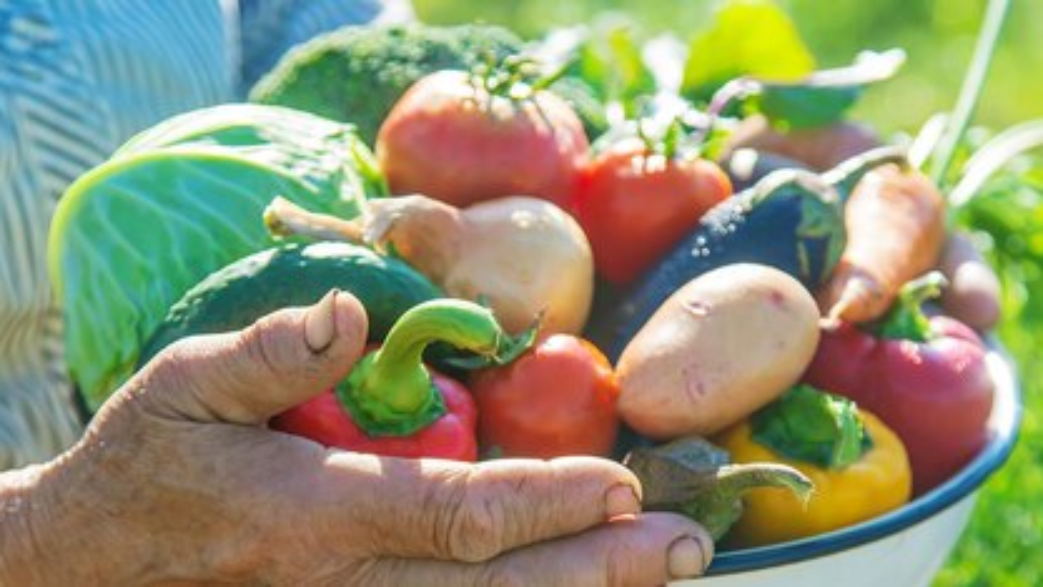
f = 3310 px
Along the camera's viewing axis, the red bell pepper at (407,390) is 92 centimeters out.
The camera depth at the ripe tomato at (480,144) is 102 centimeters.
The green leafy vegetable at (184,222) has a depth from the camera of 102 centimeters.
Comparing the potato and the spot at pixel (73,146), the more distant object is the spot at pixel (73,146).
Measured point to point, the ripe tomato at (480,144) and the yellow bell pepper at (833,480) are 15 centimeters apart.
The picture puts the yellow bell pepper at (833,480) at a depth of 99 centimeters.
The estimated distance from the green cucumber at (294,289) to the potato at (718,352) is 13 centimeters.
